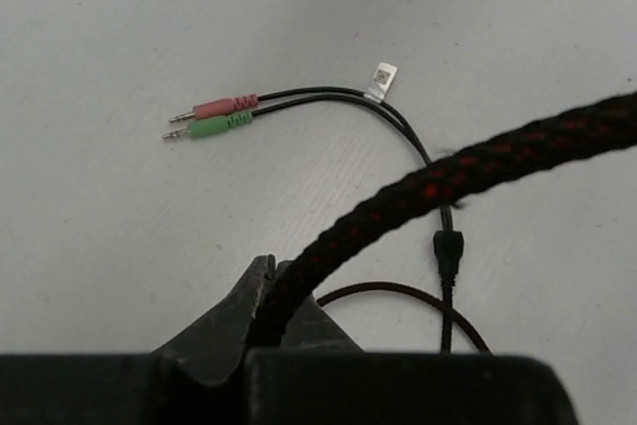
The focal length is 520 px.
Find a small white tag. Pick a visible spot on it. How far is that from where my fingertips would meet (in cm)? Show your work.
Where the fingertips would meet: at (277, 272), depth ≈ 14.9 cm
Small white tag: at (386, 72), depth ≈ 28.2 cm
Forward = object depth − fingertip depth = 28.2 − 14.9 = 13.3 cm
Right of the fingertips ≈ 5.5 cm
Down from the fingertips ≈ -9.5 cm
Straight-line distance = √(forward² + right² + down²) = √(13.3² + 5.5² + (-9.5)²) = 17.2 cm
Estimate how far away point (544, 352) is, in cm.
24.9
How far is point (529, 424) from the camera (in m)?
0.031
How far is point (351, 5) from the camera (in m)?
0.298
